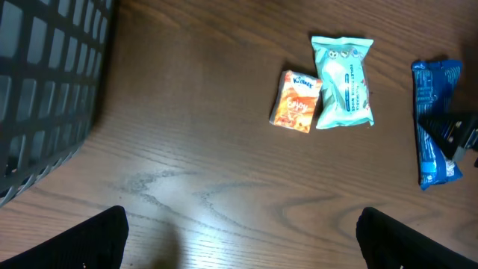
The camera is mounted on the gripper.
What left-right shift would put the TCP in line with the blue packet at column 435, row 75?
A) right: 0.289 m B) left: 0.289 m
A

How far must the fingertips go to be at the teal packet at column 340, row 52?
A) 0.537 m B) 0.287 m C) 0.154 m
B

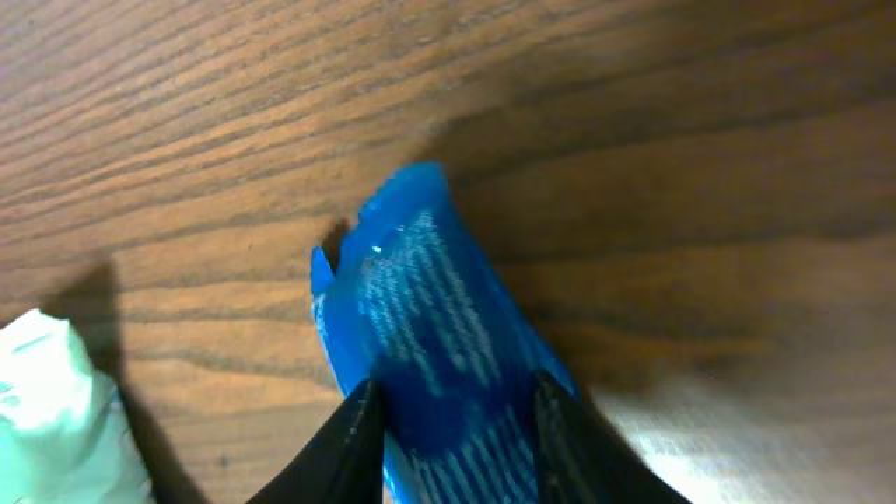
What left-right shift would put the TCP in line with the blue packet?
left: 0.004 m

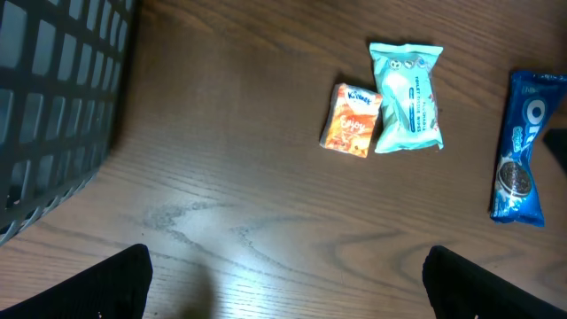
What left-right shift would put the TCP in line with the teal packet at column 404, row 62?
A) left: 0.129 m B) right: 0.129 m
B

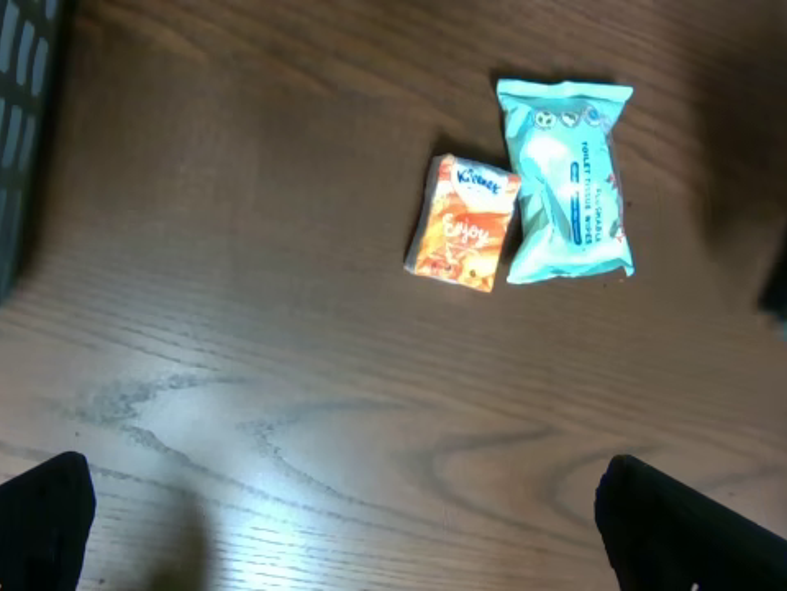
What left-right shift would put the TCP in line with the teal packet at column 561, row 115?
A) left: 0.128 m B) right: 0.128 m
B

